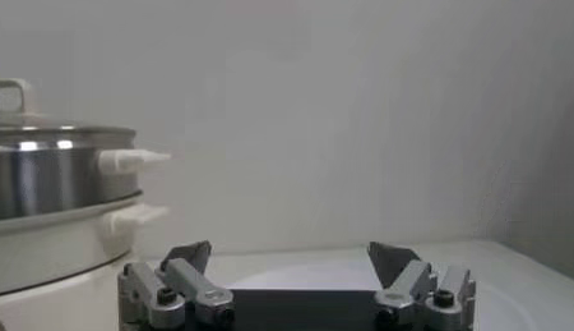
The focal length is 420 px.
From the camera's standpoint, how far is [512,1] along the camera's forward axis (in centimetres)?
74.9

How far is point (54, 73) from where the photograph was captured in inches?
29.04

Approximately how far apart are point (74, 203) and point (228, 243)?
421 millimetres

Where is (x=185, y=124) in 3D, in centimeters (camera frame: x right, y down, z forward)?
(-18.3, -7.4, 74.4)

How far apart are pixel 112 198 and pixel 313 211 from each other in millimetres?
425

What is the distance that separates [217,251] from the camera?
762 mm

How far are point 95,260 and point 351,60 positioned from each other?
538mm

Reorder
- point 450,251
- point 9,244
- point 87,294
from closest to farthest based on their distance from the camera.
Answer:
point 9,244, point 87,294, point 450,251

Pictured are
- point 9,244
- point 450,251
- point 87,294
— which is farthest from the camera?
point 450,251

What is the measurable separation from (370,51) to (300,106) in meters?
0.159

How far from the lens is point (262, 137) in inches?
29.41

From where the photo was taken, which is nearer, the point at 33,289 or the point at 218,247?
the point at 33,289

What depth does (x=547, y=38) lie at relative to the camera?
75.9 cm

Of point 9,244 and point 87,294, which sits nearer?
point 9,244

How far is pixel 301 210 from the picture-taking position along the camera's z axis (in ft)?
2.500

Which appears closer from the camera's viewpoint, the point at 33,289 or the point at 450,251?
the point at 33,289

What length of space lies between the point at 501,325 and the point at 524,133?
19.40 inches

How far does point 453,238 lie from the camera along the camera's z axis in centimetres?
77.9

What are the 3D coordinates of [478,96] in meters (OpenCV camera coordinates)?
(0.346, -0.125, 0.761)

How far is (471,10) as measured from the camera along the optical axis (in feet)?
2.450

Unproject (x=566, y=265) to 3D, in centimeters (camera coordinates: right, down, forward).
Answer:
(52.1, 18.5, 80.0)

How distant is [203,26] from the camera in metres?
0.730

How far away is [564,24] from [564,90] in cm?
11.7
